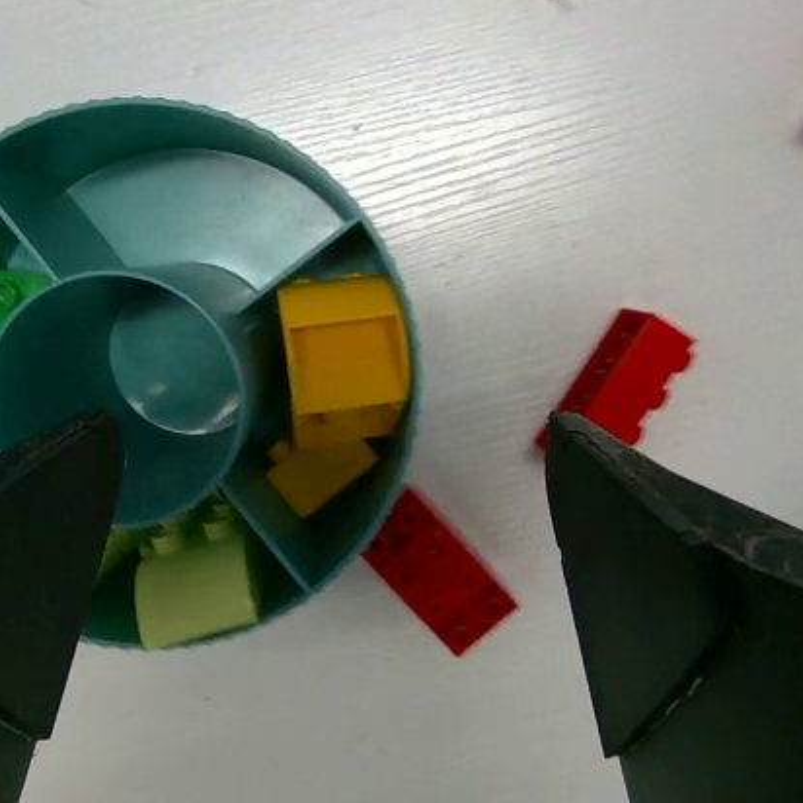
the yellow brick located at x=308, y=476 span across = 1.7 cm.
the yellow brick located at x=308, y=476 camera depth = 23.9 cm.
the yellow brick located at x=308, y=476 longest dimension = 2.9 cm.
